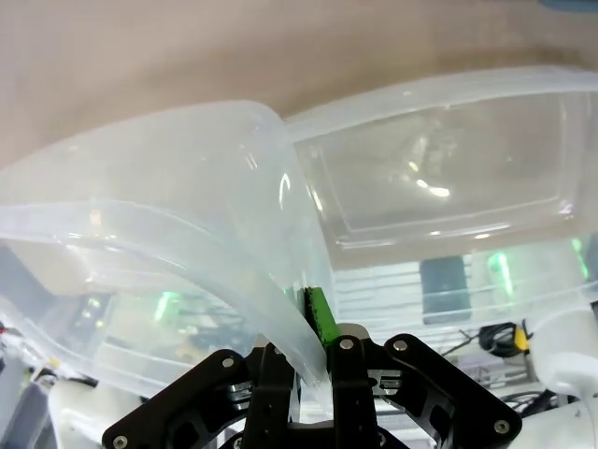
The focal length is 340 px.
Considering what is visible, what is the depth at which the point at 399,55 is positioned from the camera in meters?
0.230

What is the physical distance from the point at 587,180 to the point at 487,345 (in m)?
0.552

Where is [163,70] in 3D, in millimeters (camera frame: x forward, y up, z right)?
(268, 146, -123)

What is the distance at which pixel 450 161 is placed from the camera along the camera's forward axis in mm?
280

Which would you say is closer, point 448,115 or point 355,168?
point 448,115

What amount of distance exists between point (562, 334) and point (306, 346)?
40.5 cm

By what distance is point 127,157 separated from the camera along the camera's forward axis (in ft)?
1.024

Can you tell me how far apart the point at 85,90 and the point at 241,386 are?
345 millimetres

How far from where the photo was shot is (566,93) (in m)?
0.208

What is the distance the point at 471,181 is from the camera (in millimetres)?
288

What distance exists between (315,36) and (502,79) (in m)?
0.155

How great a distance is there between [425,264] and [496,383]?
0.577 meters

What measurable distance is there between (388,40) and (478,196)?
170mm

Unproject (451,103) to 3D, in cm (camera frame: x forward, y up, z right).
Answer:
(24.5, 10.5, 12.5)

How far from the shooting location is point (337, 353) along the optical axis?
0.359ft

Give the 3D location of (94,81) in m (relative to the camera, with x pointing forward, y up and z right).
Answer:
(0.282, 0.155, -0.211)

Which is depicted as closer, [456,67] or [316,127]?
[456,67]

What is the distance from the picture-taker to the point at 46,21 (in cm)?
23.5

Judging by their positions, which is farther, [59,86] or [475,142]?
[59,86]

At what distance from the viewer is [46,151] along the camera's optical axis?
13.90 inches

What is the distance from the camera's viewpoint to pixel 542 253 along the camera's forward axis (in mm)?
320

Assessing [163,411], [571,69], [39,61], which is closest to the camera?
[163,411]

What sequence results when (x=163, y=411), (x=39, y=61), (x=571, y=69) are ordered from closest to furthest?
(x=163, y=411) → (x=571, y=69) → (x=39, y=61)
